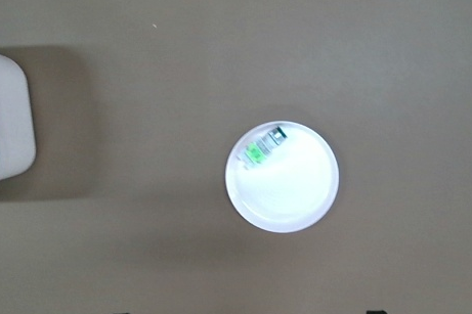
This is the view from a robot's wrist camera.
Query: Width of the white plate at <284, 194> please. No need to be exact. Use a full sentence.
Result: The span of the white plate at <284, 194> from edge to edge is 19 centimetres.
